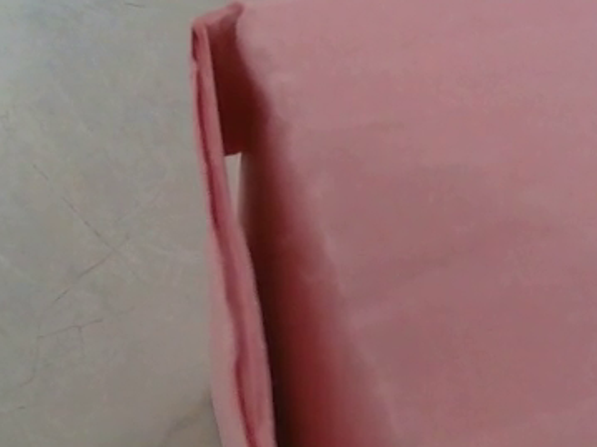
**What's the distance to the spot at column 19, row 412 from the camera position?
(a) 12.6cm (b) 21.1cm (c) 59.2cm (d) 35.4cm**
a

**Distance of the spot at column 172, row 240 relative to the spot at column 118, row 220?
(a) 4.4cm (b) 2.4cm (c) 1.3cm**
c

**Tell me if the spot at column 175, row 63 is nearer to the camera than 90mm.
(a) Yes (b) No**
b

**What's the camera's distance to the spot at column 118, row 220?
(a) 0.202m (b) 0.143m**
b

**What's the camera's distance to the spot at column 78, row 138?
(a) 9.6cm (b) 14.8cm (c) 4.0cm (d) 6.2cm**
b

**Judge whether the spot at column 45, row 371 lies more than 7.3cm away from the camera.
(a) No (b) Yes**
b

